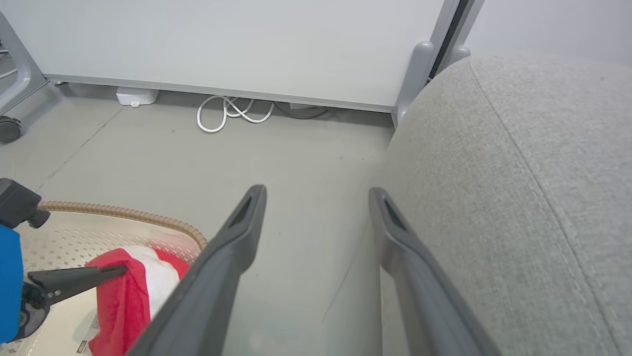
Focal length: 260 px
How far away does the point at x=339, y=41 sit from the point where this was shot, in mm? 554
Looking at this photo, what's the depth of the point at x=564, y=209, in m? 0.136
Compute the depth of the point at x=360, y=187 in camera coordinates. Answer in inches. 23.0
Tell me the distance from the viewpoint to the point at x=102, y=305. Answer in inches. 10.2
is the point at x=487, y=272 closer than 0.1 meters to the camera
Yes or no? No
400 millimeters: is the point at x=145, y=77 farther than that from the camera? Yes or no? Yes
